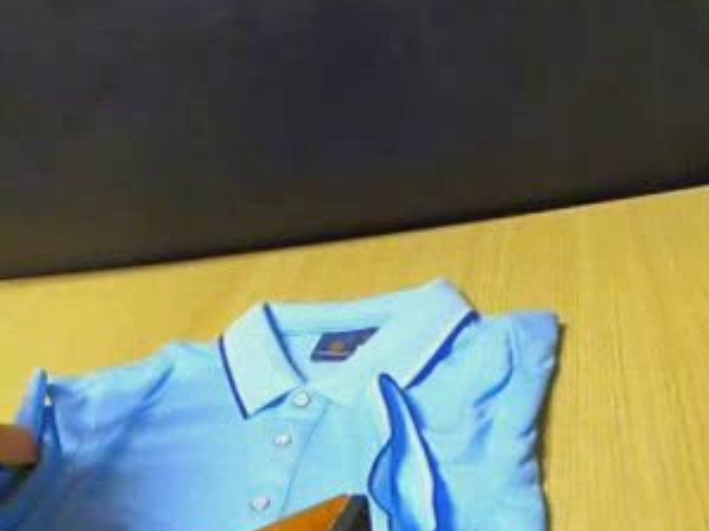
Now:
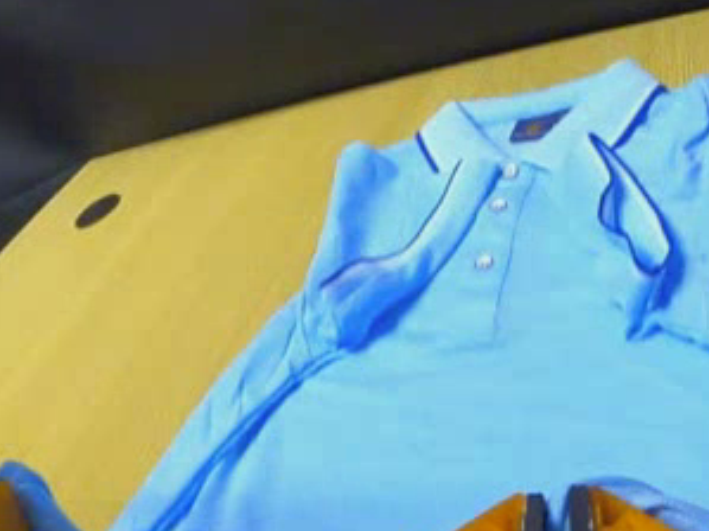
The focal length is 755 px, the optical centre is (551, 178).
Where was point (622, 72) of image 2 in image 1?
[436, 292]
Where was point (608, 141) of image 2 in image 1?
[402, 381]
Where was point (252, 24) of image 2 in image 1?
[72, 182]
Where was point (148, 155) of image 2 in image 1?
out of view
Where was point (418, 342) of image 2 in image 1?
out of view
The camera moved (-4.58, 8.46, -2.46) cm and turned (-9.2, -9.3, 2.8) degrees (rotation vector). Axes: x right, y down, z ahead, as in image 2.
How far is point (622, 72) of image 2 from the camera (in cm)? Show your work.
Match in image 1: (436, 292)
Lens distortion: too large to triangulate
Depth by eye ≈ 51.6 cm
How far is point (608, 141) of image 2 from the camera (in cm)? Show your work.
Match in image 1: (402, 381)
Lens distortion: too large to triangulate
Depth by eye ≈ 46.3 cm
